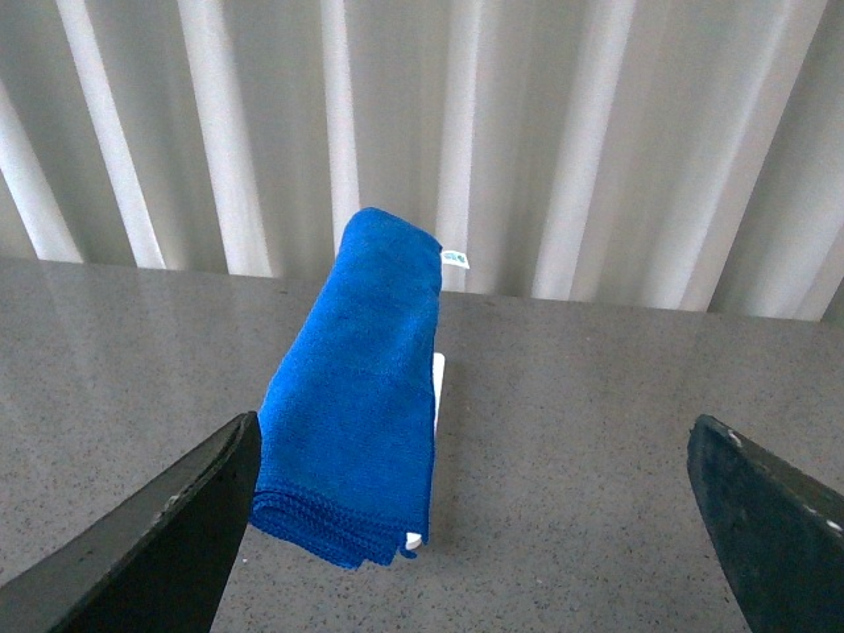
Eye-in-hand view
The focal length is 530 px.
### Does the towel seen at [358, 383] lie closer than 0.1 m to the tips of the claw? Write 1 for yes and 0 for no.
0

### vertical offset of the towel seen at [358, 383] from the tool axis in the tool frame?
0.119 m down

